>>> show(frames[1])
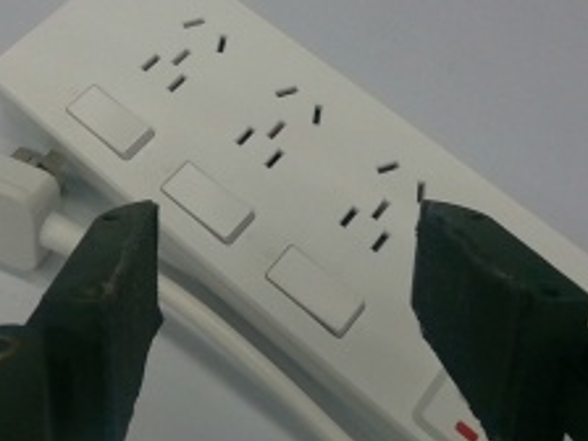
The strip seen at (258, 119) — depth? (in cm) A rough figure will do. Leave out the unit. 19
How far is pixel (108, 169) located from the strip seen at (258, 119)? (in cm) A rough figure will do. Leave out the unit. 5
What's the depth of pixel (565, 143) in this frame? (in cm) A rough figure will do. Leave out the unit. 24
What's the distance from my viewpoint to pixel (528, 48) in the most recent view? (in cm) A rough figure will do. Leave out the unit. 25
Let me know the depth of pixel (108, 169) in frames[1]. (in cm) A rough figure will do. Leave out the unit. 18
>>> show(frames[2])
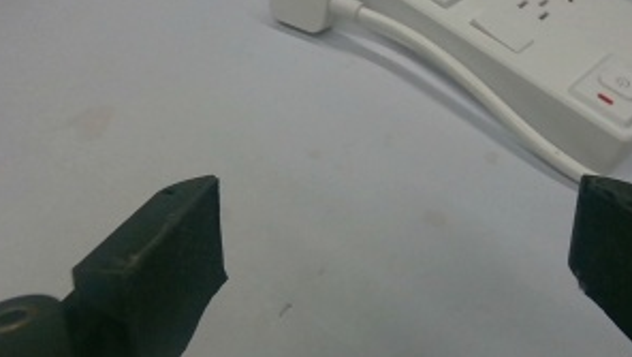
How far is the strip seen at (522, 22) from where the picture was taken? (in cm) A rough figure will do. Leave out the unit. 22
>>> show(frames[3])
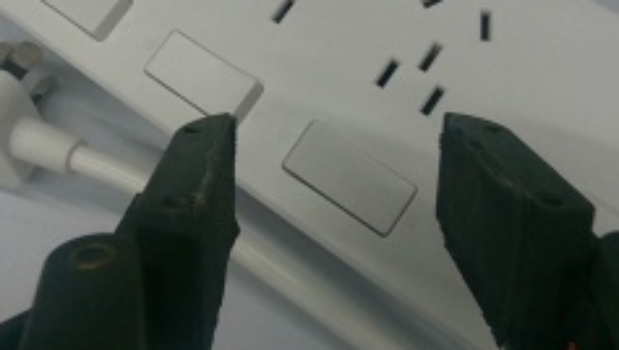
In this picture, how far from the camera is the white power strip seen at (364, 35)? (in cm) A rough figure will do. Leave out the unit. 14
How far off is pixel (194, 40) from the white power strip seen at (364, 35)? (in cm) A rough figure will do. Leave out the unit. 4
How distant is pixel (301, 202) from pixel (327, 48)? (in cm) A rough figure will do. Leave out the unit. 4
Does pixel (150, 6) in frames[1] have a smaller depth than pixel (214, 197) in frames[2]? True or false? False.
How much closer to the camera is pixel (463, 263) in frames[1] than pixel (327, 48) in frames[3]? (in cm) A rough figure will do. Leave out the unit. 5
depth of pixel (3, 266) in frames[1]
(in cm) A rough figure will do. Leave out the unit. 19
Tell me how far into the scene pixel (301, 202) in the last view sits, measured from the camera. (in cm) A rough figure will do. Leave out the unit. 13
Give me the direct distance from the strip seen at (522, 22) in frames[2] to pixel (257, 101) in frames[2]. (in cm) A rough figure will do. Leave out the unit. 13
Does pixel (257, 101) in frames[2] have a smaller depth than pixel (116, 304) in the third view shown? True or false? False.
